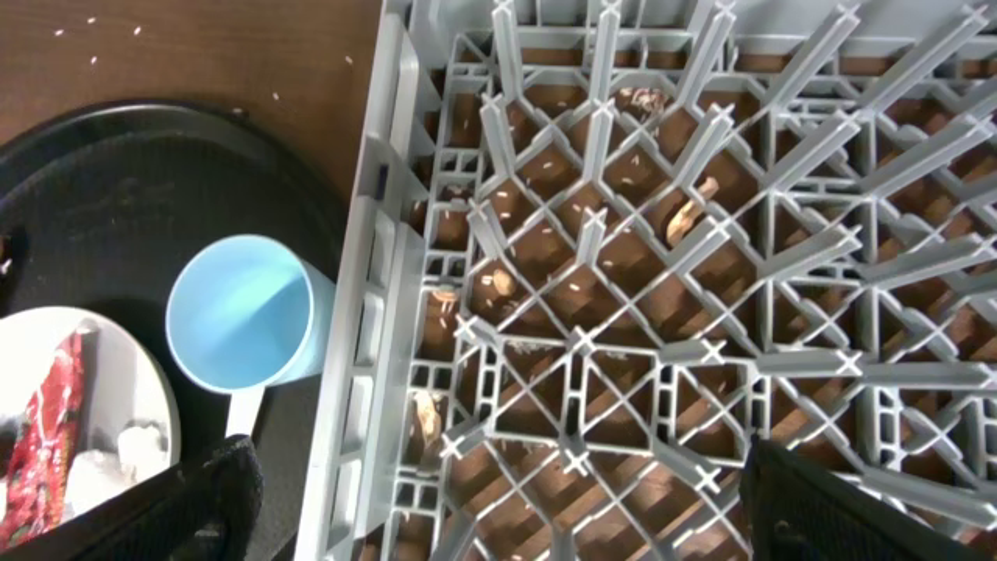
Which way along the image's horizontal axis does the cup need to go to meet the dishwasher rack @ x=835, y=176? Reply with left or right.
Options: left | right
right
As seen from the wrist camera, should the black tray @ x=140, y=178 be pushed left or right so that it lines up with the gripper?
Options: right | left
right
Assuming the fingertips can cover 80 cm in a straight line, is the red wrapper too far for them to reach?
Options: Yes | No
No
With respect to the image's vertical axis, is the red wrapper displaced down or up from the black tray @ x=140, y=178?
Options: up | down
down
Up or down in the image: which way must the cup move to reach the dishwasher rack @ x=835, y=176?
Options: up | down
up
